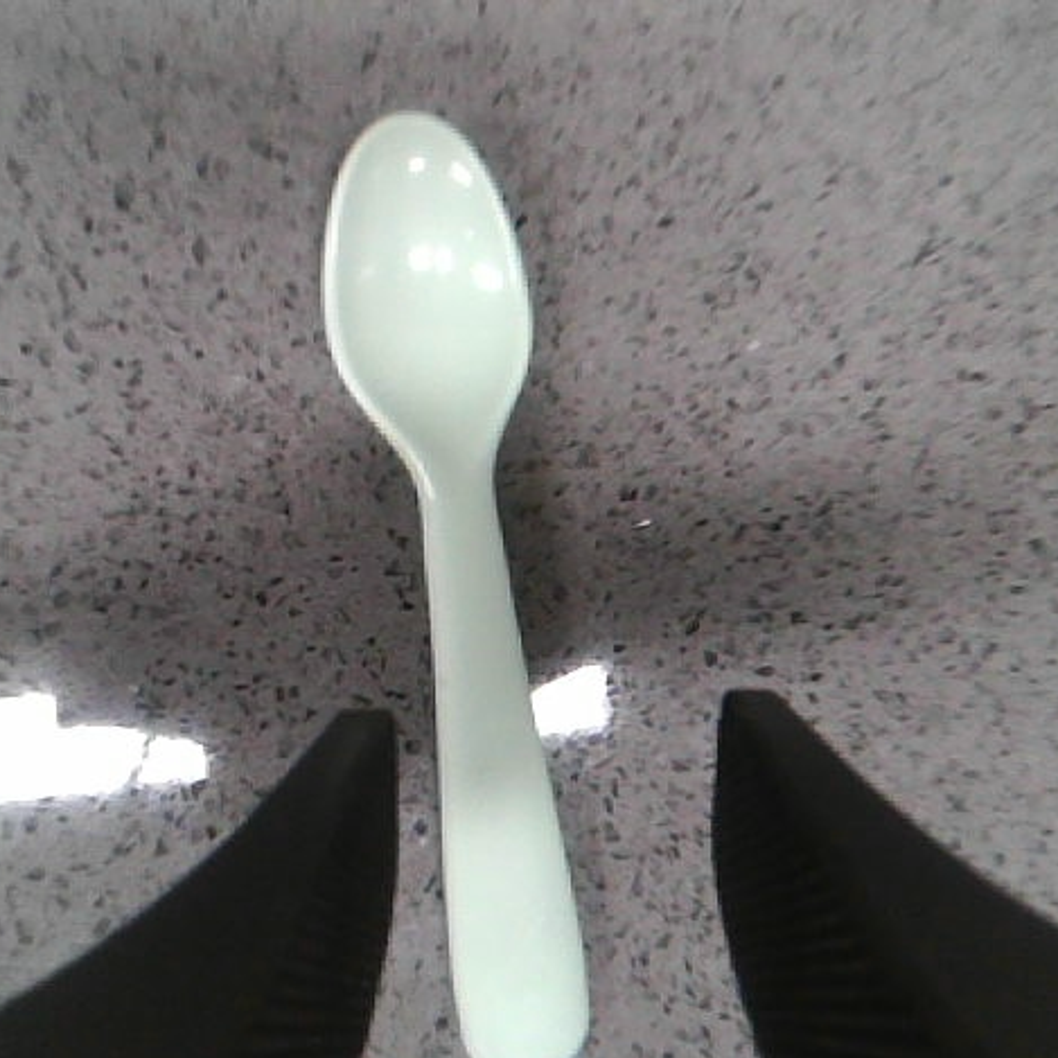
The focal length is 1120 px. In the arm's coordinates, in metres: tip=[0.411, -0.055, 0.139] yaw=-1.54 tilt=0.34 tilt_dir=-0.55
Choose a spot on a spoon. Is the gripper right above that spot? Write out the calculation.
Spoon: pixel (425, 287)
Going straight down, the gripper lands at: (469, 637)
Offset right in the picture: about -0.007 m
Offset up in the picture: about 0.057 m
Picture right, in the arm's axes = (cos(yaw), sin(yaw)) = (cos(-1.54), sin(-1.54)) = (0.031, -1.000)
Picture up, in the arm's axes = (-sin(yaw), cos(yaw)) = (1.000, 0.031)
Move = offset right * picture right + offset up * picture up = -0.007 * (0.031, -1.000) + 0.057 * (1.000, 0.031) = (0.057, 0.009) m
Goal = tip + move = (0.411, -0.055) + (0.057, 0.009) = (0.468, -0.046) m
Length of the move = sqrt(0.057^2 + 0.009^2) = 0.058 m
Lined up (within 0.02 m)? 0.058 >= 0.02, so no
